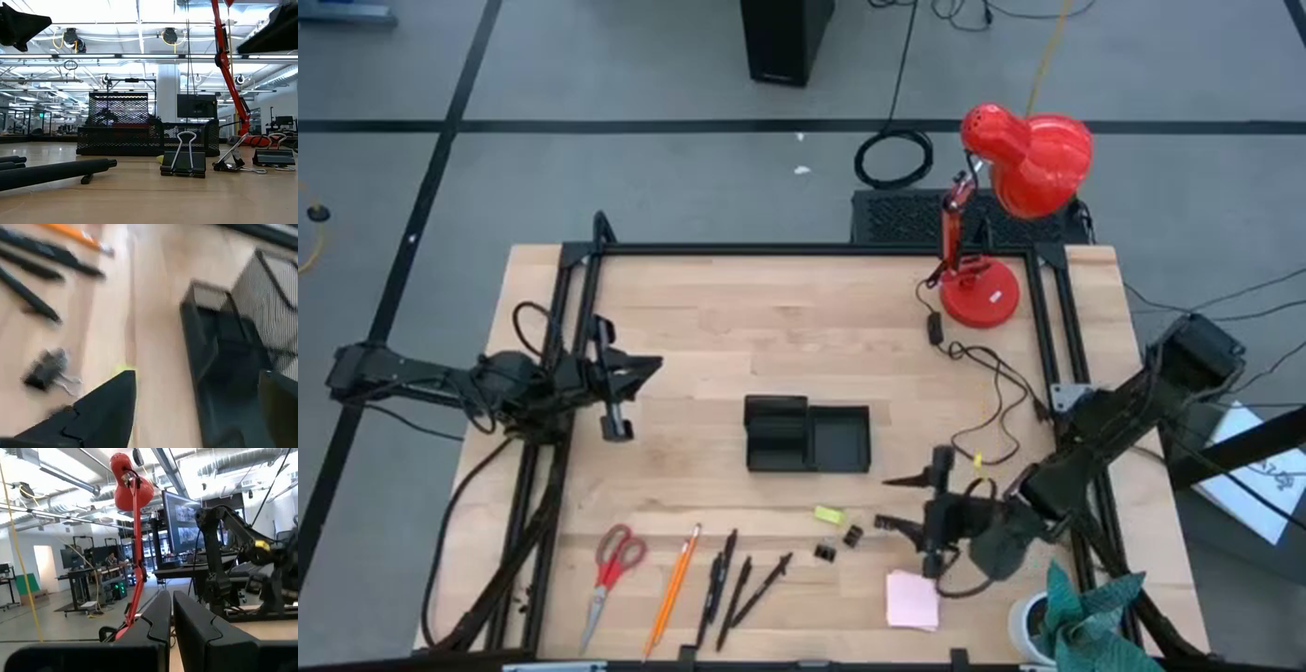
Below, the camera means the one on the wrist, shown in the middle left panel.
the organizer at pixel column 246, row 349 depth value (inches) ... 10.5
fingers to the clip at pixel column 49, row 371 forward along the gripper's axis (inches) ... 3.7
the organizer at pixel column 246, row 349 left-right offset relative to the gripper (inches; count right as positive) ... 2.4
